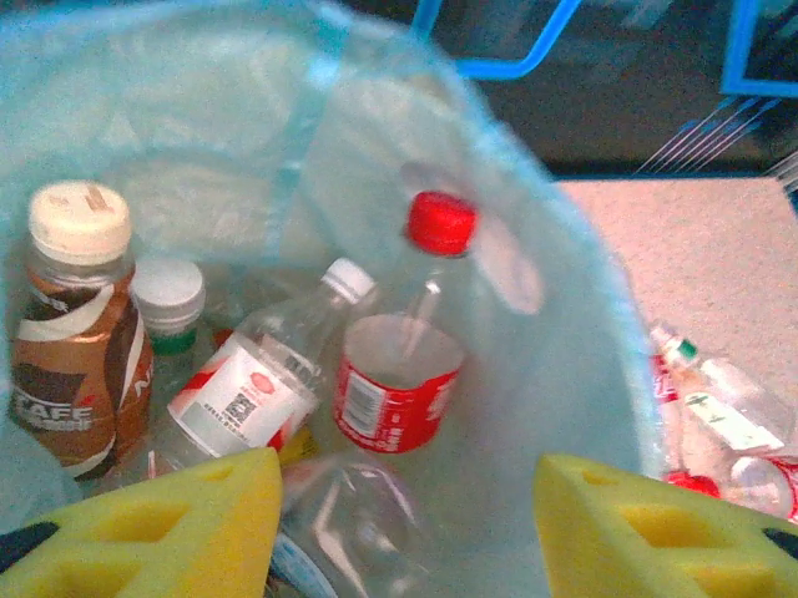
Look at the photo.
### After img = np.flipud(img), which side of the pink-labelled bottle at (403, 358) is the brown bottle at (81, 360) on, right or left?
left

### If the brown bottle at (81, 360) were removed, would the number of items to the left of the gripper, from the camera's view, go down?
yes

